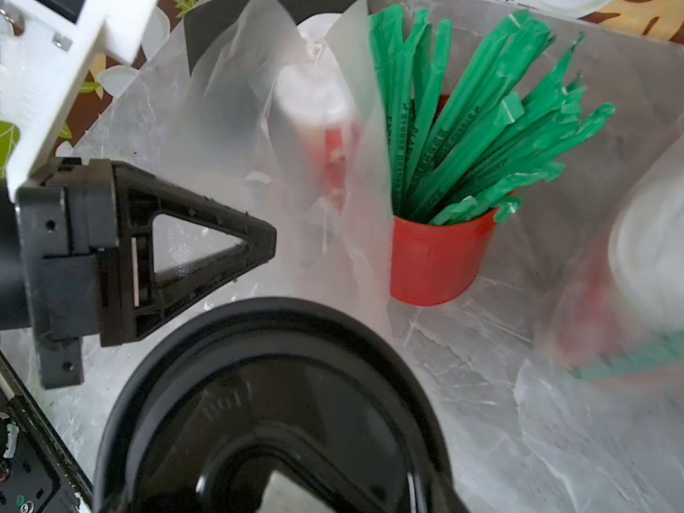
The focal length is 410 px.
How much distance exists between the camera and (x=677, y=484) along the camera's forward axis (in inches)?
13.96

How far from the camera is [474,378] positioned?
39.4 centimetres

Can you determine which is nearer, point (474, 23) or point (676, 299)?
point (676, 299)

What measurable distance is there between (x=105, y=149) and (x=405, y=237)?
49.1 centimetres

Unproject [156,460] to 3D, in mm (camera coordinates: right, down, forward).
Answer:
(-41, 43, 83)

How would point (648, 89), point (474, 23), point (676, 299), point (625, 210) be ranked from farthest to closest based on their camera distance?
point (474, 23) > point (648, 89) > point (625, 210) > point (676, 299)

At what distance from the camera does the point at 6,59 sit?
0.120 m

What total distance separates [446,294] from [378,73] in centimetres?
19.8

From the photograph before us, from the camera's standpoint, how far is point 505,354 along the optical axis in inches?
15.77

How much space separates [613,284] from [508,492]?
0.192m

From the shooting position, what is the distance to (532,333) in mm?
405

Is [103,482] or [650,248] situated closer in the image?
[103,482]

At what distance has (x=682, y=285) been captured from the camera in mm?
220

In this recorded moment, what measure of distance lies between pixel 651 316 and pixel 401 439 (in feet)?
0.648

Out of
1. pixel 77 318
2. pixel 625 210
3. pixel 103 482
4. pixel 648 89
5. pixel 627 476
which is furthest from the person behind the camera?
pixel 648 89

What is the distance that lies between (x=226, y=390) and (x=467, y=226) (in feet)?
0.745

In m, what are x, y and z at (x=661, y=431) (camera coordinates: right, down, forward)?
(0.239, 0.128, 0.369)

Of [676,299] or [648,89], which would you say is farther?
[648,89]

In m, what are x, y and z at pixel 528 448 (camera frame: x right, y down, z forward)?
(0.148, 0.149, 0.370)

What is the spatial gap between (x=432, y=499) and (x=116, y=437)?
0.071 meters

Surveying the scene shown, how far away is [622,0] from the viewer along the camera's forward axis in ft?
1.717

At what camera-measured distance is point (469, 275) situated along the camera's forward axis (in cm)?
38.9

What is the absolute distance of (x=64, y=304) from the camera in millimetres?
113
